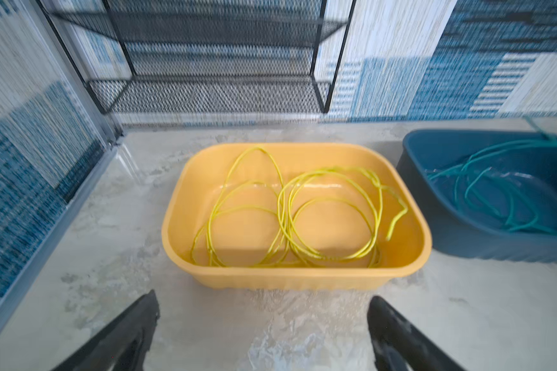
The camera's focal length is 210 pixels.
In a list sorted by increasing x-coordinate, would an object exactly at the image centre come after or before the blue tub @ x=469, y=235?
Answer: before
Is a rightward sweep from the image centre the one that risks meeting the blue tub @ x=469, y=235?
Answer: yes
